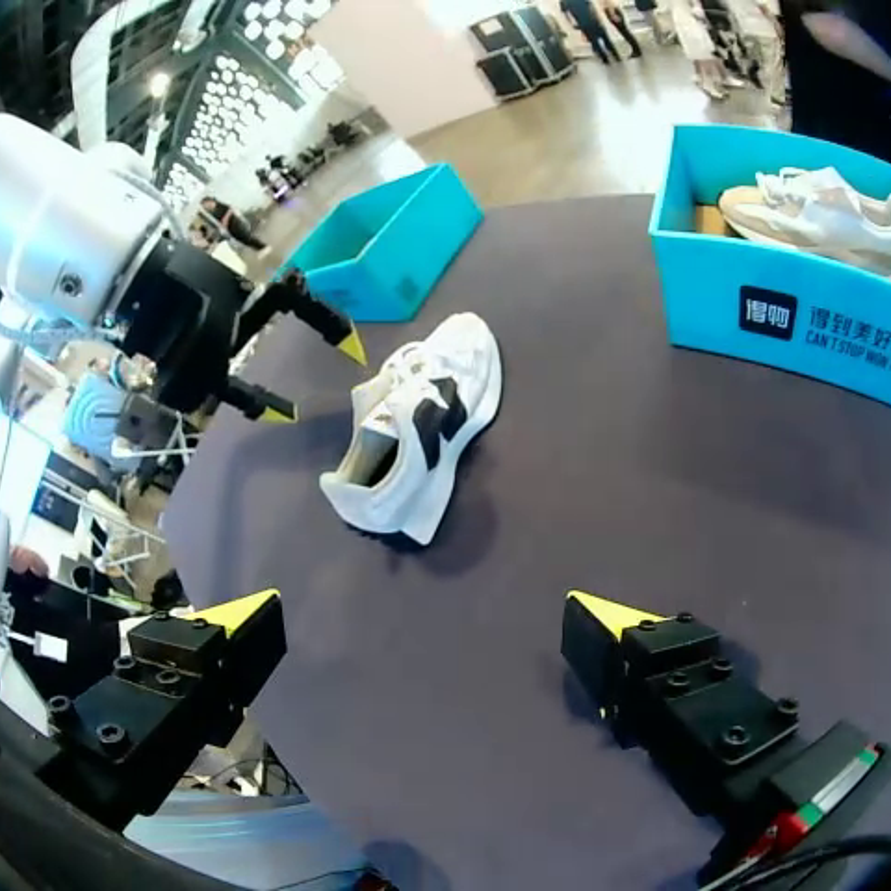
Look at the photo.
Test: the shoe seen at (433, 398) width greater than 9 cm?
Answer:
yes
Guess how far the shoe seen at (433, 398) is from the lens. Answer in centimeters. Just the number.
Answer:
39.2
